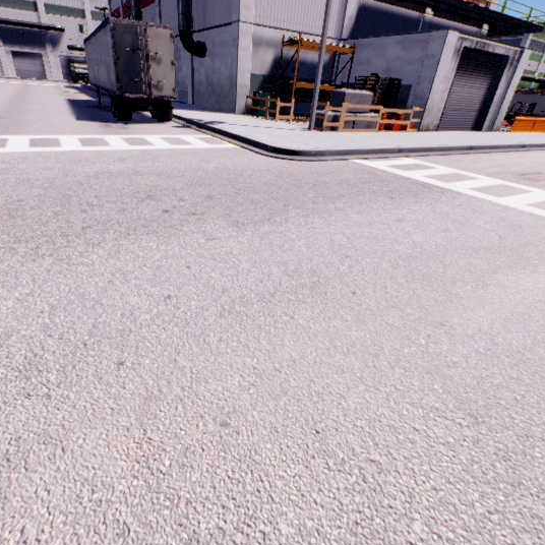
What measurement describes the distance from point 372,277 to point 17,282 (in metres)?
4.06

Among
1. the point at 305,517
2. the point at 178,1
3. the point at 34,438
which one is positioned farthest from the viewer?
the point at 178,1

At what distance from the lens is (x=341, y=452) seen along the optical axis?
2095 mm

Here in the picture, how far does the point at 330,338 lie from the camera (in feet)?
10.1

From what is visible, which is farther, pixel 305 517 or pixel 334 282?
pixel 334 282

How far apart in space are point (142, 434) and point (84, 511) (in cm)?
47

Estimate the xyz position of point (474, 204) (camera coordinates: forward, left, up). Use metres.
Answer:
(7.62, -4.51, 1.52)

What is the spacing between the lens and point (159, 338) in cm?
281

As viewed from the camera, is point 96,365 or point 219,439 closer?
point 219,439

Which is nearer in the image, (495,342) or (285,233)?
(495,342)

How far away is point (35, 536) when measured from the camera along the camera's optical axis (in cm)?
152

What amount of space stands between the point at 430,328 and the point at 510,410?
0.95 meters

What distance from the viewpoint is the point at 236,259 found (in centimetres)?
423

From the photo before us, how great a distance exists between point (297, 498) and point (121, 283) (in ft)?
8.90

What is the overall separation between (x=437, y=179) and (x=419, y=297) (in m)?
7.24

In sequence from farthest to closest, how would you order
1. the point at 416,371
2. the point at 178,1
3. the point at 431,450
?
the point at 178,1
the point at 416,371
the point at 431,450

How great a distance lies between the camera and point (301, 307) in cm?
344

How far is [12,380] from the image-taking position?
226 centimetres

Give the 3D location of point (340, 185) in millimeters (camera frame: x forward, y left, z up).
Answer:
(8141, -1643, 2136)

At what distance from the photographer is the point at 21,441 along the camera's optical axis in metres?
1.90

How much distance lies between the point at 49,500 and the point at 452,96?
1008 inches

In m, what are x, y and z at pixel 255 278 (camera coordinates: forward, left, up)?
(3.87, 0.21, -0.07)

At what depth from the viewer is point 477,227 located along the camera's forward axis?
626cm
